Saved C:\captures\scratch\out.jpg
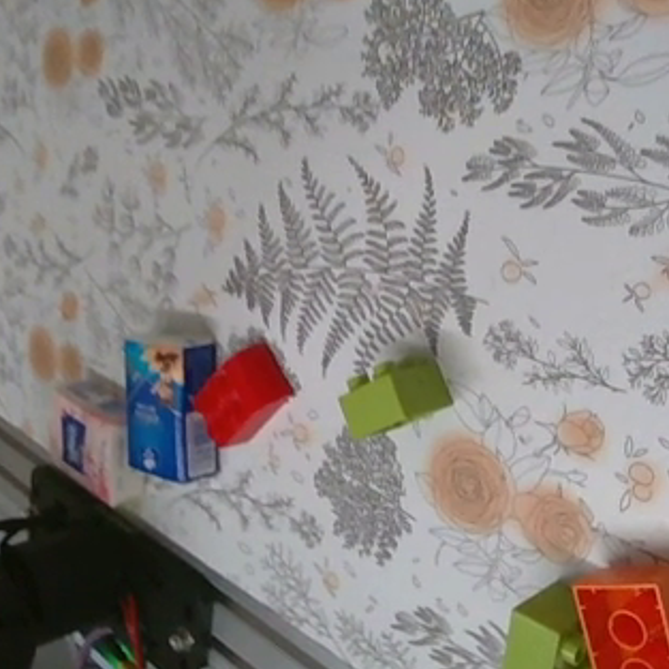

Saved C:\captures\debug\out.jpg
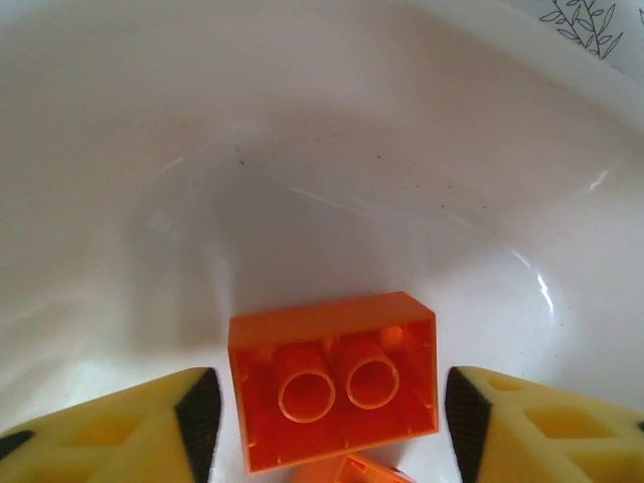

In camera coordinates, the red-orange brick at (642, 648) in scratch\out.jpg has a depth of 273 mm.
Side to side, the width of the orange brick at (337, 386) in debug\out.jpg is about 47 mm.
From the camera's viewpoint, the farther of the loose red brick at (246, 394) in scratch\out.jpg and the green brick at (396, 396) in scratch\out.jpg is the loose red brick.
